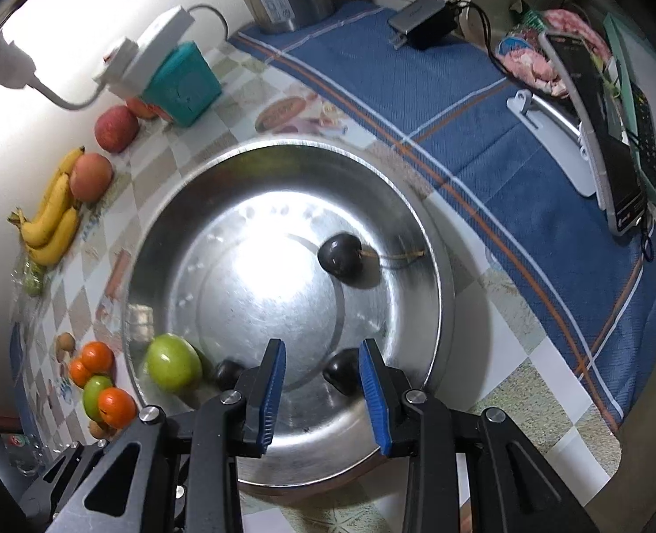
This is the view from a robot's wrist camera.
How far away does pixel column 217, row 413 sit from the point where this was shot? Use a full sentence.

Along the camera's viewing axis, pixel column 217, row 413 is 65 mm out.

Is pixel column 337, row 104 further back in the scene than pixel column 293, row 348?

yes

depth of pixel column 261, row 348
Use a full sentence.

From where the picture was taken, pixel column 261, row 348 is about 172 mm away.

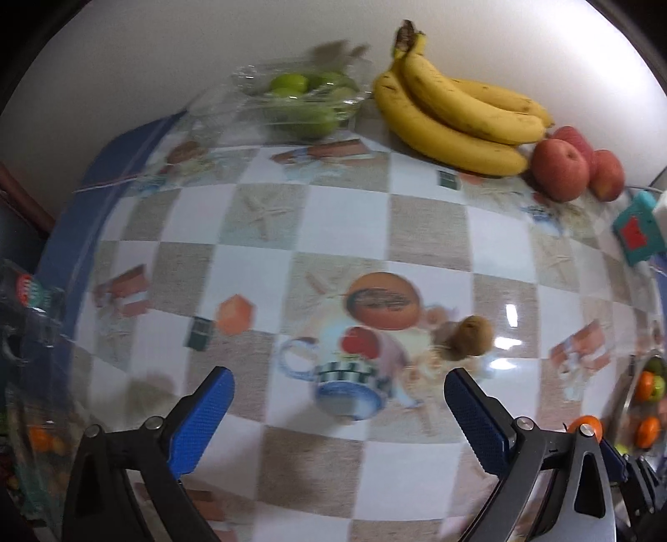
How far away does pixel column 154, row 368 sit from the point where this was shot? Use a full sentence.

Along the camera's viewing axis, pixel column 154, row 368 is 160 mm out.

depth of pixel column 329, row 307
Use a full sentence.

From where the picture was taken, pixel column 329, row 307 is about 171 mm away.

